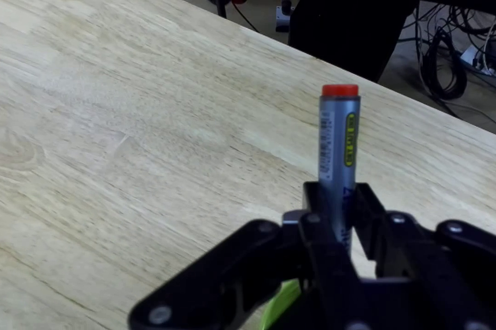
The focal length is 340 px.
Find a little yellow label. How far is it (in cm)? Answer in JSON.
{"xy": [350, 120], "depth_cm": 15.4}
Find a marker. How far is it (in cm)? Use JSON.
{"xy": [340, 97], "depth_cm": 15.1}
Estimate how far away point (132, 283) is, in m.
0.289
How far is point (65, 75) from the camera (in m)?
0.371
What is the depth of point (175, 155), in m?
0.339
